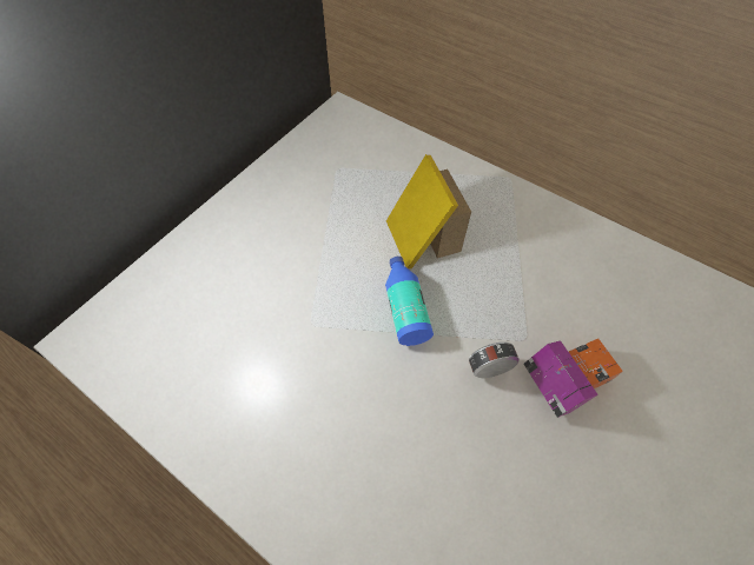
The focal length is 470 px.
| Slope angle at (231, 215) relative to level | 0° |
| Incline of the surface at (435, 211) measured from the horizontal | 65° |
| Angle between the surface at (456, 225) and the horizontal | 90° |
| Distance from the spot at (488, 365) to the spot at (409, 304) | 18.1 cm |
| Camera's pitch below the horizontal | 58° |
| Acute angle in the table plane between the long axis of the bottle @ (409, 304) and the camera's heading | 11° |
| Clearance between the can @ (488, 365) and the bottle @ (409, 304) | 7.9 cm |
